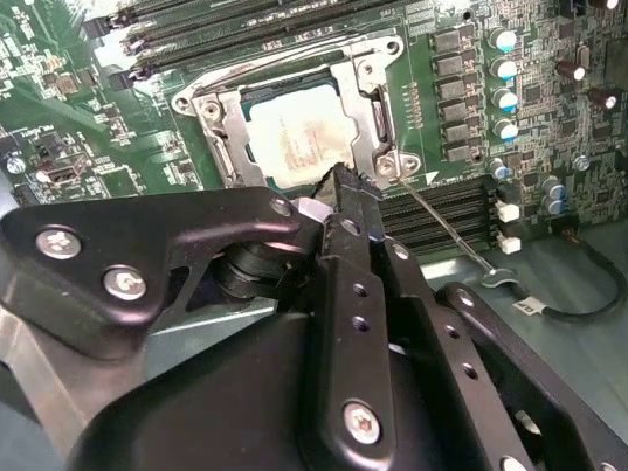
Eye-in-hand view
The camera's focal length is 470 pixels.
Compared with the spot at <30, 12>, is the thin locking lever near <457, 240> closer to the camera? Nope
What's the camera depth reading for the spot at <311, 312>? That's 0.090m.
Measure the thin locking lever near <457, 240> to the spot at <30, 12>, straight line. Roughly 0.219m.
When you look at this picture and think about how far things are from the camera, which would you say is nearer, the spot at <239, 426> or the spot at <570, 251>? The spot at <239, 426> is closest.
